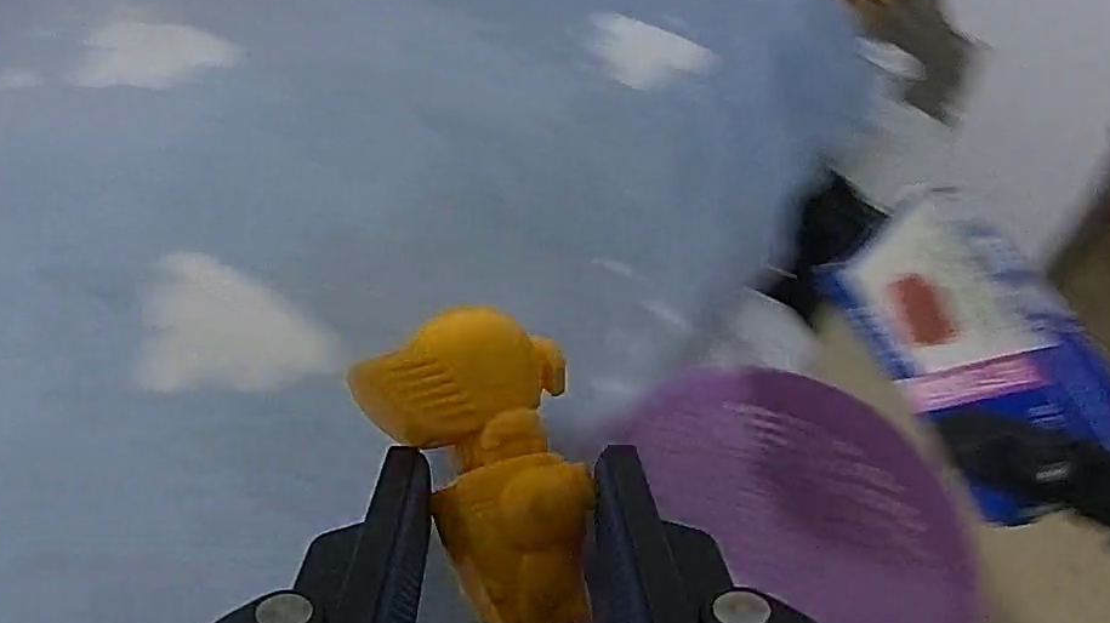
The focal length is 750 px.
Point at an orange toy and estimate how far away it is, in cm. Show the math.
Pixel: (505, 450)
Endpoints: (428, 322), (589, 610)
Span in pixels = √((589 − 428)² + (610 − 322)²) = 330 px
Actual span ≈ 5.5 cm
Depth = focal length × actual span / span in pixels = 750 × 5.5 / 330 = 12.5 cm
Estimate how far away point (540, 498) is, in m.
0.109
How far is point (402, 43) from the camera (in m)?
0.529
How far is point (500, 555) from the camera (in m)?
0.110
